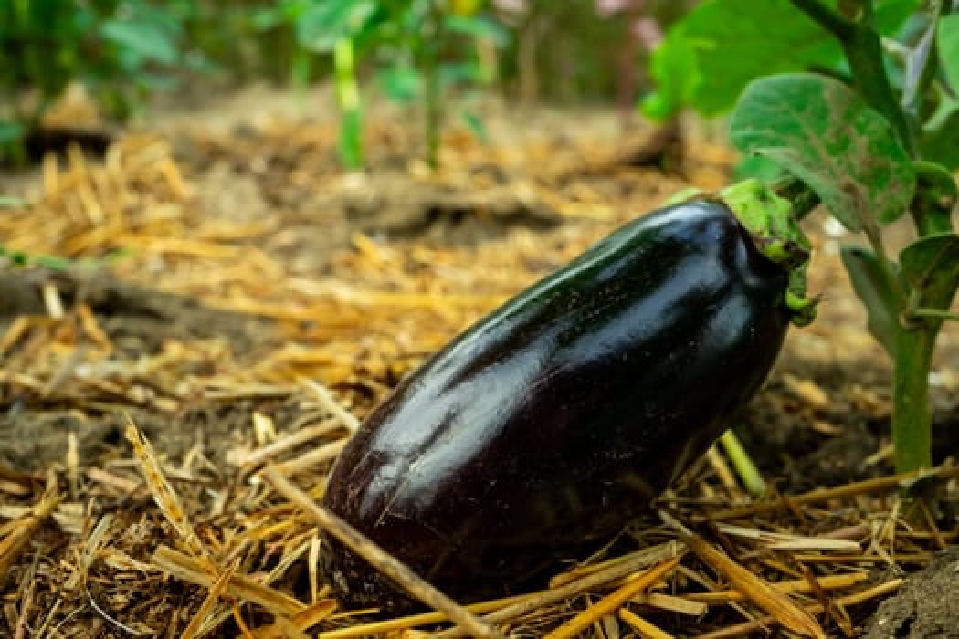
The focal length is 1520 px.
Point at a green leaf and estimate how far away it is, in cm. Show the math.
Location: (828, 145)
Edge pixels: (748, 88), (908, 203)
Span in pixels = √((908 − 748)² + (203 − 88)²) = 197 px
Actual span ≈ 6.5 cm
Distance = focal length × actual span ÷ span in pixels = 1520 × 6.5 ÷ 197 = 50.2 cm
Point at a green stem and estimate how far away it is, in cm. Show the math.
Location: (875, 75)
Edge pixels: (864, 2), (910, 154)
Span in pixels = √((910 − 864)² + (154 − 2)²) = 159 px
Actual span ≈ 5.3 cm
Distance = focal length × actual span ÷ span in pixels = 1520 × 5.3 ÷ 159 = 50.7 cm
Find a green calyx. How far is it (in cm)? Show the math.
Location: (771, 236)
Edge pixels: (735, 185), (815, 314)
Span in pixels = √((815 − 735)² + (314 − 185)²) = 152 px
Actual span ≈ 5.0 cm
Distance = focal length × actual span ÷ span in pixels = 1520 × 5.0 ÷ 152 = 50.0 cm
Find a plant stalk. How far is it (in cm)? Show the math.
Location: (914, 397)
Edge pixels: (910, 470), (916, 327)
Span in pixels = √((916 − 910)² + (470 − 327)²) = 143 px
Actual span ≈ 5.0 cm
Distance = focal length × actual span ÷ span in pixels = 1520 × 5.0 ÷ 143 = 53.1 cm
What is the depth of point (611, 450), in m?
0.47
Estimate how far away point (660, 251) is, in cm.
49.2
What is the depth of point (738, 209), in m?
0.50
